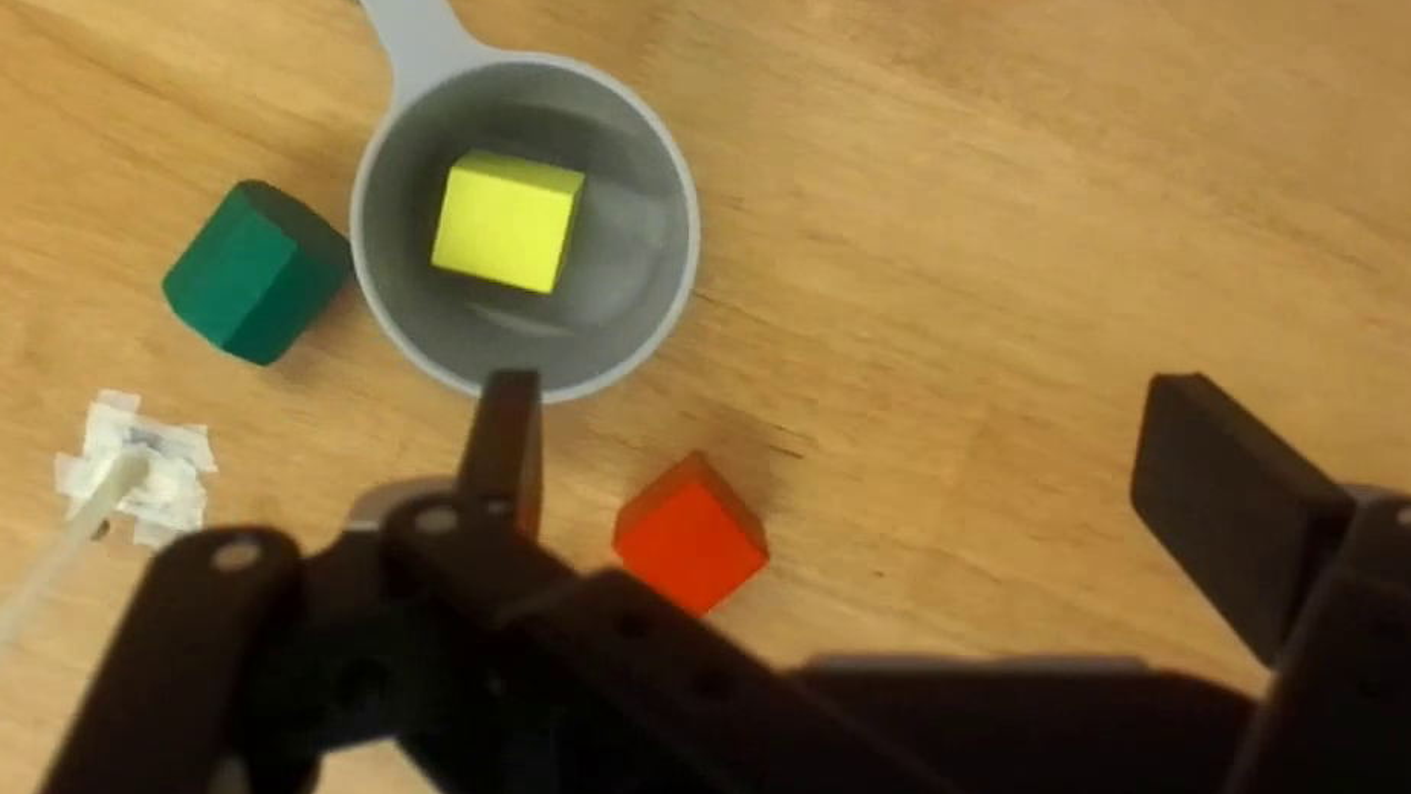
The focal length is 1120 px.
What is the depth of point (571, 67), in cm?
26.6
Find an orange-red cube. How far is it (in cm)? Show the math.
Position in the image: (692, 536)
Opposite edges: (645, 487), (733, 593)
Apparent size = √((733 - 645)² + (593 - 487)²) = 138 px
True size ≈ 3.8 cm
Distance from the camera = focal length × true size / apparent size = 1120 × 3.8 / 138 = 30.8 cm
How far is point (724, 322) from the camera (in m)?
0.333
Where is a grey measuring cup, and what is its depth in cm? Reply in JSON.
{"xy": [623, 287], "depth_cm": 32.8}
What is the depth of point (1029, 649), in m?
0.341
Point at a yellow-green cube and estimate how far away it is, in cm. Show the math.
Position in the image: (504, 222)
Opposite edges: (439, 203), (568, 235)
Apparent size = √((568 - 439)² + (235 - 203)²) = 133 px
True size ≈ 3.6 cm
Distance from the camera = focal length × true size / apparent size = 1120 × 3.6 / 133 = 30.3 cm
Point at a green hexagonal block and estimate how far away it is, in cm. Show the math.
Position in the image: (255, 272)
Opposite edges: (208, 340), (309, 208)
Apparent size = √((309 - 208)² + (340 - 208)²) = 166 px
True size ≈ 4.6 cm
Distance from the camera = focal length × true size / apparent size = 1120 × 4.6 / 166 = 31.0 cm
